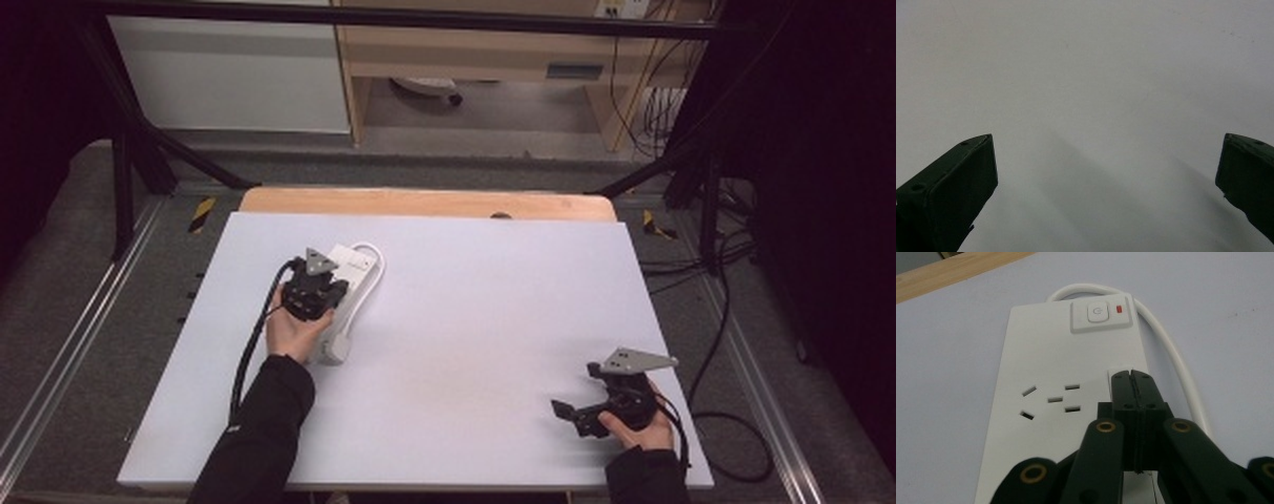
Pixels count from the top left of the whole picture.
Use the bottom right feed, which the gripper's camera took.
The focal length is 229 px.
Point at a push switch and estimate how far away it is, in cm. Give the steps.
Position in the image: (1095, 314)
Edge pixels: (1087, 311), (1107, 311)
Size in the image = 1107 - 1087 = 20 px
Real size: about 1.3 cm
Distance from the camera = focal length * real size / size in the image = 229 * 1.3 / 20 = 14.9 cm
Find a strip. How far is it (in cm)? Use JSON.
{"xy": [1040, 367], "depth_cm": 13.1}
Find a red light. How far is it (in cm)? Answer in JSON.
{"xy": [1119, 309], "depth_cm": 14.6}
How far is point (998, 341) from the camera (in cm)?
17.5
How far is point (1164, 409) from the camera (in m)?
0.076
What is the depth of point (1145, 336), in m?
0.169
